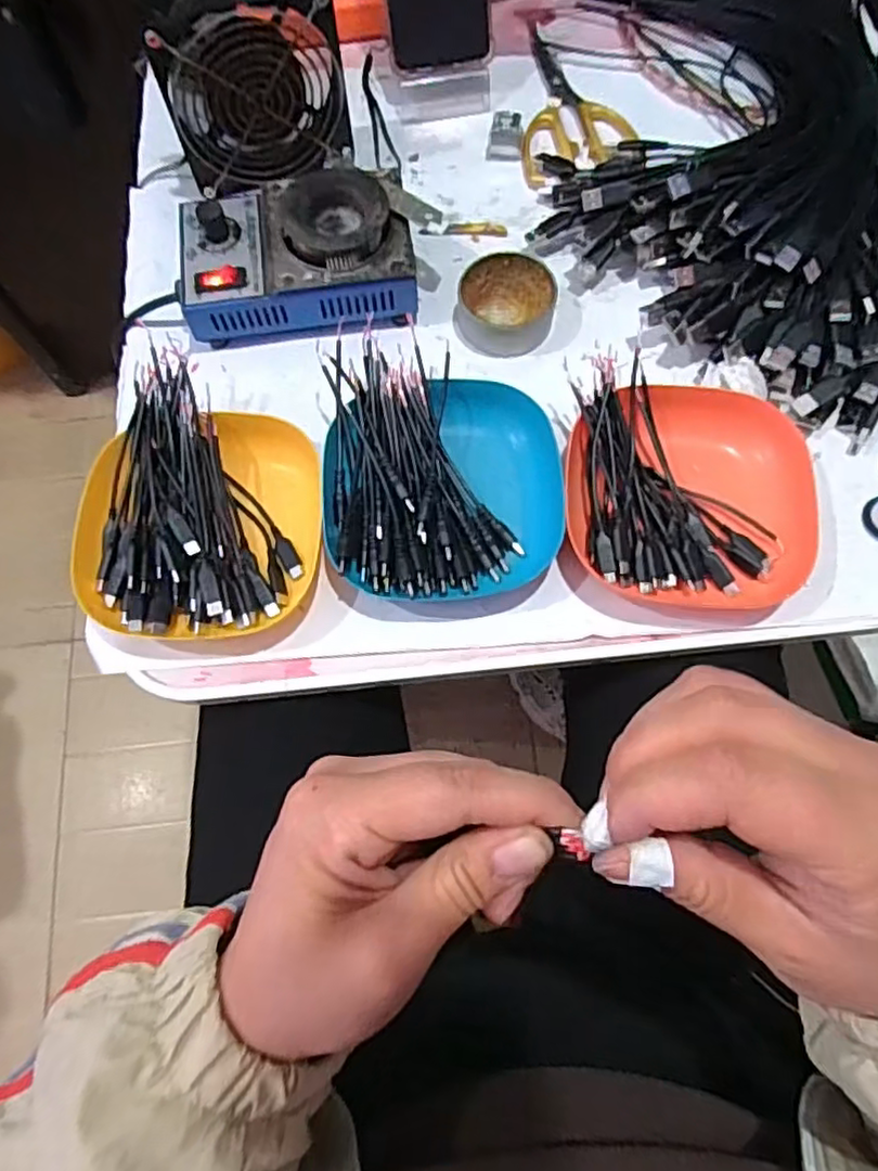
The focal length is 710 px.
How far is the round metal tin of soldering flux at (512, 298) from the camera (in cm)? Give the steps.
Opposite edges: (506, 252), (506, 357)
Actual size ≈ 7.1 cm
Apparent size = 357 - 252 = 105 px
Depth = focal length * actual size / apparent size = 710 * 7.1 / 105 = 48.0 cm
